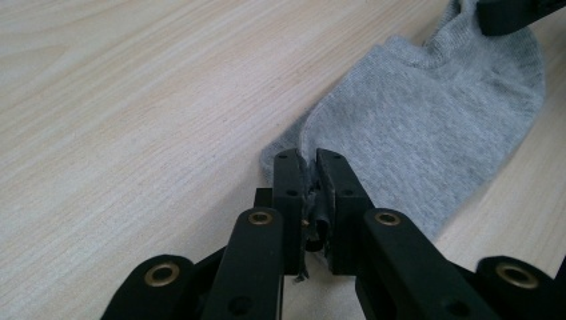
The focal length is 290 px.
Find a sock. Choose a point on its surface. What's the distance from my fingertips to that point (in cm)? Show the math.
Where the fingertips would meet: pixel (309, 176), depth ≈ 11.2 cm
Sock: pixel (425, 116), depth ≈ 13.1 cm
Forward = object depth - fingertip depth = 13.1 - 11.2 = 1.9 cm
Right of the fingertips ≈ 5.4 cm
Down from the fingertips ≈ -2.6 cm
Total distance = √(forward² + right² + down²) = √(1.9² + 5.4² + (-2.6)²) = 6.3 cm
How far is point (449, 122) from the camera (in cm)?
13.0
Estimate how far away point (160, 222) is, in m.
0.113
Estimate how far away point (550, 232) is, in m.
0.129
